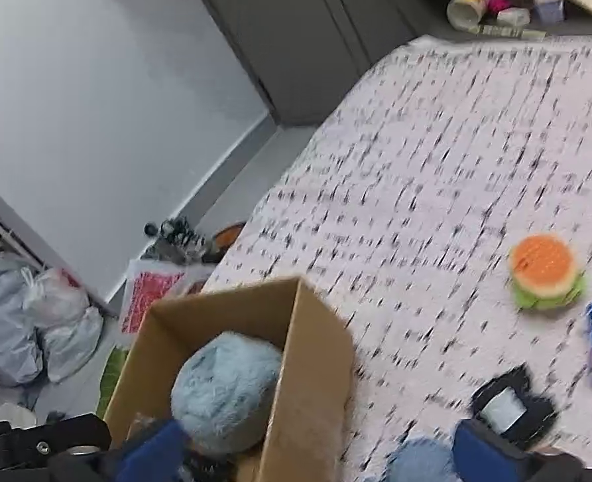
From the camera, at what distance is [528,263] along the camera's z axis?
31.7 cm

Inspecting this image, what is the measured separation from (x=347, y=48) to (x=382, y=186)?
3.373 feet

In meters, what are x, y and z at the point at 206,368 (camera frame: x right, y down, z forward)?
(-0.066, 0.092, 0.352)

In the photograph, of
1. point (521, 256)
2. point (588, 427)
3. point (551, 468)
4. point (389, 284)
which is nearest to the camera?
point (551, 468)

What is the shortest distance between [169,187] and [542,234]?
4.303ft

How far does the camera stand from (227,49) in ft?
5.310

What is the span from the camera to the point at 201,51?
5.072 feet

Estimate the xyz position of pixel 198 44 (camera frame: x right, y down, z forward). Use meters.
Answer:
(-0.322, -0.653, 1.533)

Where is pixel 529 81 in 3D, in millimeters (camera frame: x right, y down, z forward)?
(268, -194, 516)

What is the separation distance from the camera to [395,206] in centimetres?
46.8

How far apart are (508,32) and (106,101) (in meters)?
1.091

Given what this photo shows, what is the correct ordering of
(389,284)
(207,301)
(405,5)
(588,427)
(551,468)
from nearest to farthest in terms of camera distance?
1. (551,468)
2. (588,427)
3. (207,301)
4. (389,284)
5. (405,5)

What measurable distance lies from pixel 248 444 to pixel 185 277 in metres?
0.891

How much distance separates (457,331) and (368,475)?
121 mm

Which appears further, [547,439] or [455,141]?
[455,141]

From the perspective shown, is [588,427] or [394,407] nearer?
[588,427]

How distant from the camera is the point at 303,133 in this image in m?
1.705

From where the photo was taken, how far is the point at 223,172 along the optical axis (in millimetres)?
1648

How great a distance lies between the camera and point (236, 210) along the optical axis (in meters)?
1.534

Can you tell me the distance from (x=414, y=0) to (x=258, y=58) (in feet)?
3.072

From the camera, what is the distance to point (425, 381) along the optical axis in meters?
0.328

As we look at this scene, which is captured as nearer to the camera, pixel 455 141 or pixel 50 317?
pixel 455 141

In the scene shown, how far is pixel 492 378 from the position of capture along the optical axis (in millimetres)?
295
